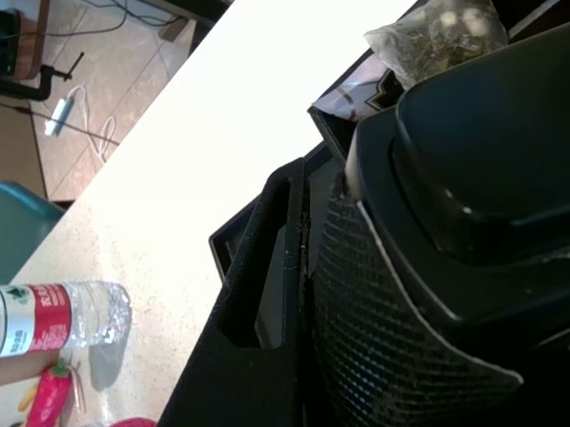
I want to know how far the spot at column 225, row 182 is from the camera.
The depth is 48.6 centimetres.
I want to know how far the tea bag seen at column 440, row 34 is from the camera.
The depth is 22.2 centimetres.
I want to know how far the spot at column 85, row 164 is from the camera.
The depth is 255.0 centimetres.
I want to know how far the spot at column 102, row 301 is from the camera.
The depth is 55.5 centimetres.
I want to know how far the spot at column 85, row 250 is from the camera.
The depth is 64.8 centimetres.
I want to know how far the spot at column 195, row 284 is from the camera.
The depth is 50.5 centimetres.
